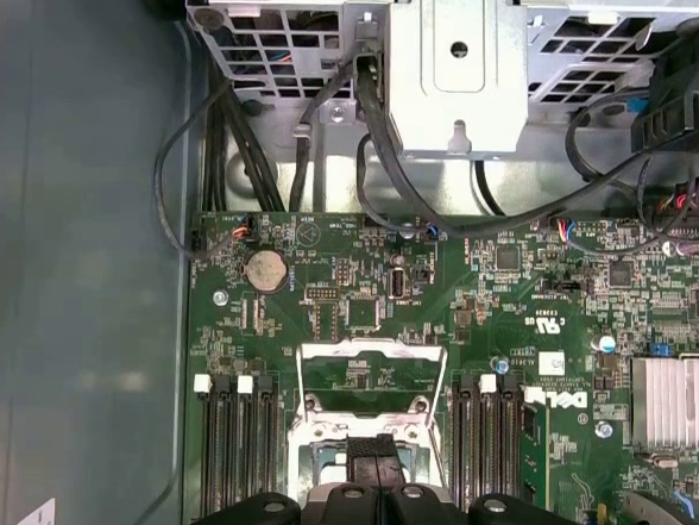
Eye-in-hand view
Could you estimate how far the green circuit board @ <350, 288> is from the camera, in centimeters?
Maybe 24 centimeters.
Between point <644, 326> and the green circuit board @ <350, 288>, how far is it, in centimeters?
I get 15 centimeters.
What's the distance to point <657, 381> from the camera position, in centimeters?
23 centimeters or so.
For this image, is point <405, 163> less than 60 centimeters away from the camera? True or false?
True
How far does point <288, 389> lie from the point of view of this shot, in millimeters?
Depth: 237 millimeters.
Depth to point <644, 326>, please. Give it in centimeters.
I'd estimate 24 centimeters.
